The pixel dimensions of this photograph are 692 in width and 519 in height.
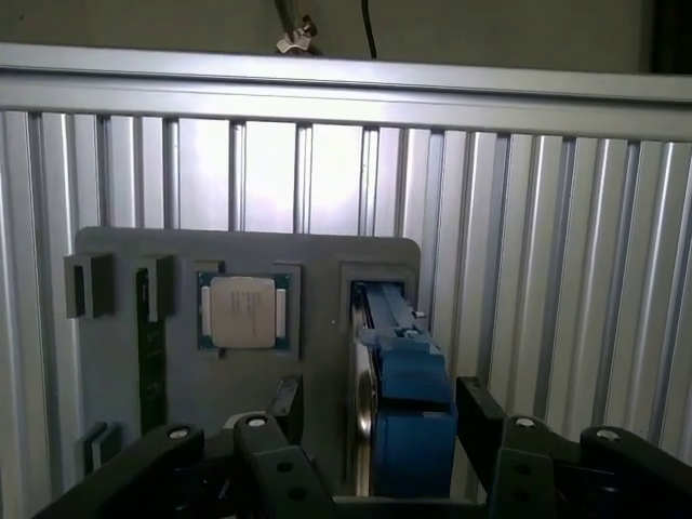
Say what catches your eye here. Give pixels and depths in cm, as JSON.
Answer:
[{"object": "grey holder plate", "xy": [314, 260], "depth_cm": 25.1}, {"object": "square silver chip", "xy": [243, 311], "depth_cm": 24.1}]

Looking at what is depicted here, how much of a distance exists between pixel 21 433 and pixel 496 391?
0.308 m

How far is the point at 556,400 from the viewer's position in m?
0.275

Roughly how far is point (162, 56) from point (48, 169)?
0.313ft

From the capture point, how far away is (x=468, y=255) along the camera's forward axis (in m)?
0.261

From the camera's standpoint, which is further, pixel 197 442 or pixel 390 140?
pixel 390 140

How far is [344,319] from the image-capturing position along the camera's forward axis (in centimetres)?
25.6

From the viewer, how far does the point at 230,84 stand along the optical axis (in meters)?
0.245

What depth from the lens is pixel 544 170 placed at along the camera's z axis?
0.255 metres

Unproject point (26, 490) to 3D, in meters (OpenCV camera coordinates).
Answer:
(-0.211, 0.149, 0.279)

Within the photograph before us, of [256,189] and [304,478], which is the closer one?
[304,478]

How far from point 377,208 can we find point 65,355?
216mm

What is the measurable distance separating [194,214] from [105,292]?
0.066m

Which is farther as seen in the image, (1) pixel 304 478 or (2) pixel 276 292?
(2) pixel 276 292

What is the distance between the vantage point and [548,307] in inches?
10.52

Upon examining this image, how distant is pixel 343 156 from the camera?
0.252 meters

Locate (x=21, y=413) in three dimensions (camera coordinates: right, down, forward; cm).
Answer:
(-20.9, 9.6, 27.1)

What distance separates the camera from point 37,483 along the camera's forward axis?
278 mm
